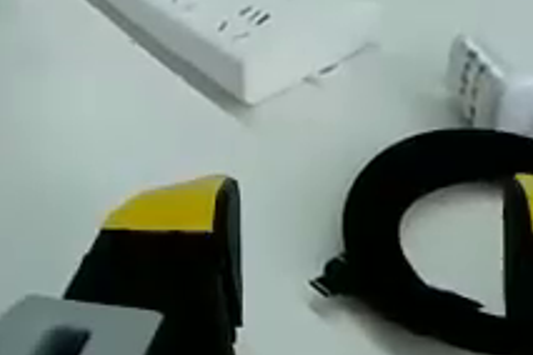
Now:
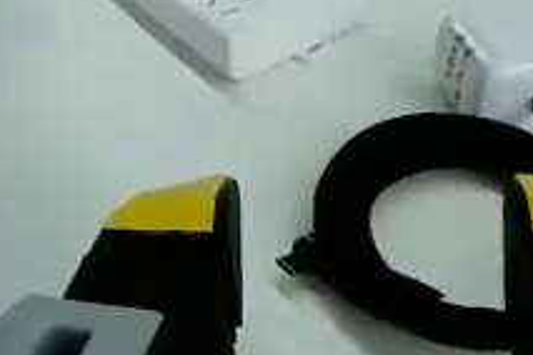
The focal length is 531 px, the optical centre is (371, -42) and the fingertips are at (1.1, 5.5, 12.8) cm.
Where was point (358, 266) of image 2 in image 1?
[393, 283]
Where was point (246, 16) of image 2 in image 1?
[257, 40]
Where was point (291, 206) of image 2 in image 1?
[313, 225]
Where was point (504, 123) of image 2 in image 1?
[522, 136]
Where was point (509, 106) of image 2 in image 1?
[524, 119]
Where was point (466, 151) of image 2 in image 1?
[486, 165]
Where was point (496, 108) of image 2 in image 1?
[512, 122]
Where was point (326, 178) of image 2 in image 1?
[352, 198]
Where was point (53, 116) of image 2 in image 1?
[65, 144]
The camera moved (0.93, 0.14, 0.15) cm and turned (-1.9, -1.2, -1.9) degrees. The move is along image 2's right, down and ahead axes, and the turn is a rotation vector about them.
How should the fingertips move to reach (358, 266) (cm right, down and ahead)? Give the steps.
In image 1: (393, 283)
Lens distortion: too large to triangulate
Estimated depth: about 12.7 cm
Right of the camera: about -0.4 cm
Down from the camera: about 8.4 cm
Offset = (right, down, depth) - fingertips = (-0.4, 8.4, 12.7) - (1.1, 5.5, 12.8) = (-1.5, 2.9, -0.1) cm
If I closed now, would that point be between the fingertips? no
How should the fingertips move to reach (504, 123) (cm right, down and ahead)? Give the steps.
In image 1: (522, 136)
Lens distortion: too large to triangulate
Estimated depth: about 18.7 cm
Right of the camera: about 4.9 cm
Down from the camera: about 6.2 cm
Offset = (right, down, depth) - fingertips = (4.9, 6.2, 18.7) - (1.1, 5.5, 12.8) = (3.8, 0.7, 5.9) cm
If I closed now, would that point be between the fingertips? no
